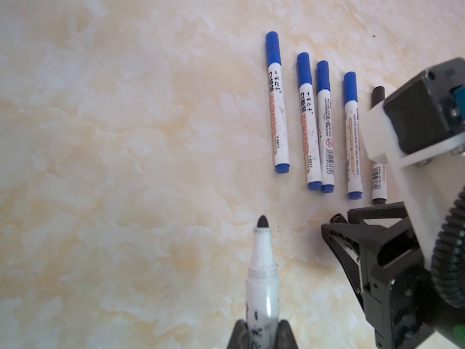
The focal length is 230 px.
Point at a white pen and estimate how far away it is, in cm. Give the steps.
Pixel: (263, 286)
Endpoints: (246, 311), (278, 311)
Size in the image = 278 − 246 = 32 px
Real size ≈ 1.2 cm
Distance = focal length × real size / size in the image = 230 × 1.2 / 32 = 8.6 cm
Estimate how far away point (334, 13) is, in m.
0.29
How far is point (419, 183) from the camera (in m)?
0.12
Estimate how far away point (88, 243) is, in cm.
16.0
